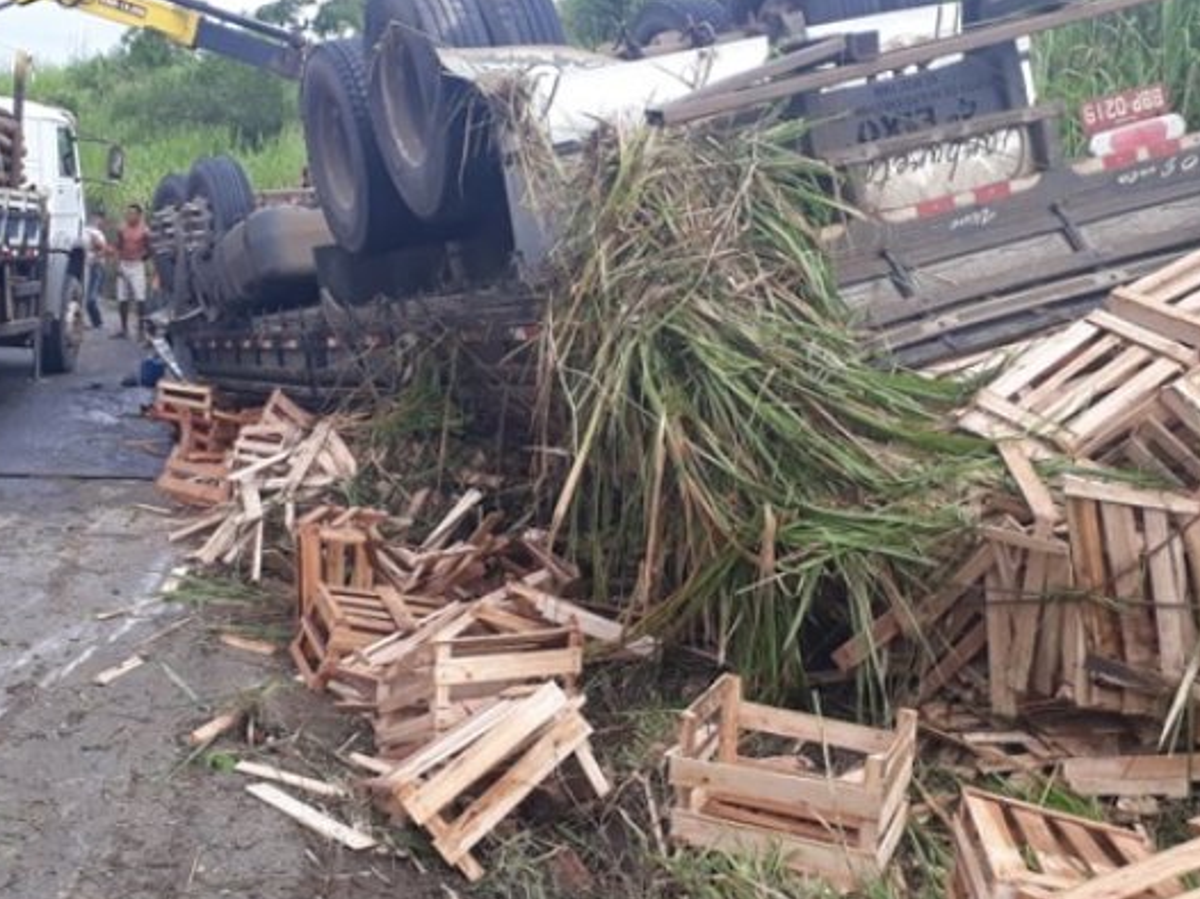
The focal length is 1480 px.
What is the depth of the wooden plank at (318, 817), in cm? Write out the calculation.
Edges: (247, 784), (372, 849)
Physical span ≈ 39.1 cm
Apparent span = √((372 − 247)² + (849 − 784)²) = 141 px
Distance from the camera = focal length × physical span ÷ apparent span = 1480 × 39.1 ÷ 141 = 410.4 cm
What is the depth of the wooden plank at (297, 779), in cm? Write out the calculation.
Edges: (234, 763), (348, 796)
Physical span ≈ 35.0 cm
Apparent span = √((348 − 234)² + (796 − 763)²) = 119 px
Distance from the camera = focal length × physical span ÷ apparent span = 1480 × 35.0 ÷ 119 = 435.3 cm
